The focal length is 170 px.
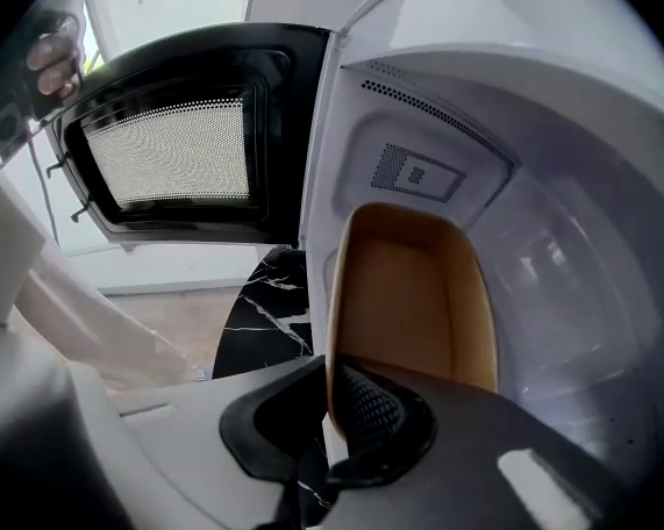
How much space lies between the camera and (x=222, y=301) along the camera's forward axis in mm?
854

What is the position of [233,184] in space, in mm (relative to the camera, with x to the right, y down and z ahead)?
(-112, -93, 175)

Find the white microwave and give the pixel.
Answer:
[563,209]

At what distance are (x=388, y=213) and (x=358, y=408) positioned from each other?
14.4 centimetres

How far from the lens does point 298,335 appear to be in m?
0.197

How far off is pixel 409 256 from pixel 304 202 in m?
0.130

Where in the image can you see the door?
(180, 150)

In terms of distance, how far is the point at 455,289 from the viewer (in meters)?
0.148

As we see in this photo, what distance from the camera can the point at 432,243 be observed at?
159 mm

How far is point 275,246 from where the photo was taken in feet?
0.837

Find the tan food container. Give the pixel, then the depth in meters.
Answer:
(412, 301), 0.147 meters

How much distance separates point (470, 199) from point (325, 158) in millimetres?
229

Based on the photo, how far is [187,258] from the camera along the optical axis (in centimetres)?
84.5

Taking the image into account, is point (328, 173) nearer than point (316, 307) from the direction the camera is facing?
Yes

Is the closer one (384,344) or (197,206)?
(384,344)

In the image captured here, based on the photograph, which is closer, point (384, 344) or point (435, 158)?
point (384, 344)

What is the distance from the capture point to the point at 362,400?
7.7 cm

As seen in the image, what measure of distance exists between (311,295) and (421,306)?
0.118 metres

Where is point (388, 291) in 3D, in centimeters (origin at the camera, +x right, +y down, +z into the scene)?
(5.0, 2.3, 14.8)

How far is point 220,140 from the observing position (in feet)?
0.441
